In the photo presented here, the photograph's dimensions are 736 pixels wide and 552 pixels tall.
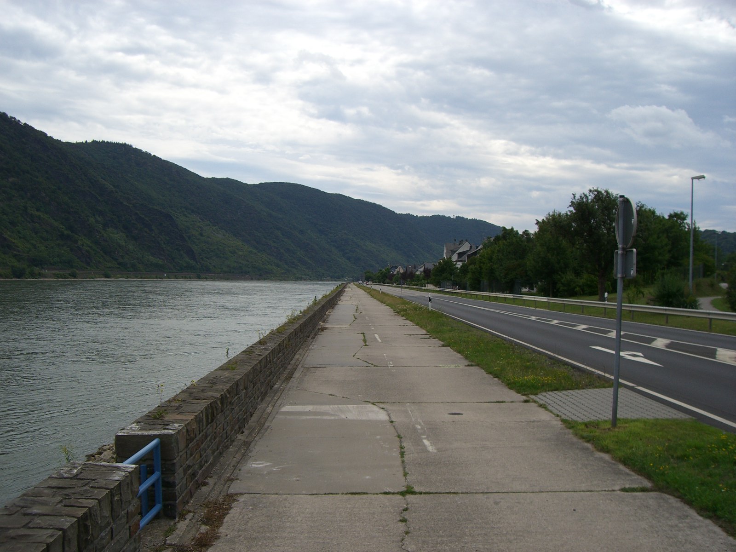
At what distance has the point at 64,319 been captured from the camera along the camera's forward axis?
33.2 m

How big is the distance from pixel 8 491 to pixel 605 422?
24.9 ft

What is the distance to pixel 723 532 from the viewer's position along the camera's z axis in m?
4.28

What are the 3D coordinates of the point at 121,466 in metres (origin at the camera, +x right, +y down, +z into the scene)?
(-1.51, 1.16, 3.62)

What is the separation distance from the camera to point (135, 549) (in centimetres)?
365

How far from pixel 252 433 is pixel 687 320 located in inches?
1012

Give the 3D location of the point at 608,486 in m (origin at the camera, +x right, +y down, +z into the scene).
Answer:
(2.13, 1.87, 5.27)

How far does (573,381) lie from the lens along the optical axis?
10281 millimetres

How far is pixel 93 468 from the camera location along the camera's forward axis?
3.56 metres

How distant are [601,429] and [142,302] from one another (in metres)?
47.8

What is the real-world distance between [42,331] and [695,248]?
225 feet

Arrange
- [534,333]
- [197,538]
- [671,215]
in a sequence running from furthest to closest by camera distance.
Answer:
[671,215] > [534,333] > [197,538]

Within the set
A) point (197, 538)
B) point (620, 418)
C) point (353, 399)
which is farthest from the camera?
point (353, 399)

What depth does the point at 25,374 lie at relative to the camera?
16422mm

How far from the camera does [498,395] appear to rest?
9.48m

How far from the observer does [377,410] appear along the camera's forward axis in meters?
8.45

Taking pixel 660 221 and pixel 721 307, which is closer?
pixel 721 307

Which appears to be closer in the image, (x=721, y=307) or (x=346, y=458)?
(x=346, y=458)

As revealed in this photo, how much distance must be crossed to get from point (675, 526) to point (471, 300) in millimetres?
50071

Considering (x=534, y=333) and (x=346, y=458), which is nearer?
(x=346, y=458)

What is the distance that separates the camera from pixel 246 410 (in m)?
7.59

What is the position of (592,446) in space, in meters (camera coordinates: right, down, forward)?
(2.47, 1.87, 6.53)

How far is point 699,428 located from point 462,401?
3.21m
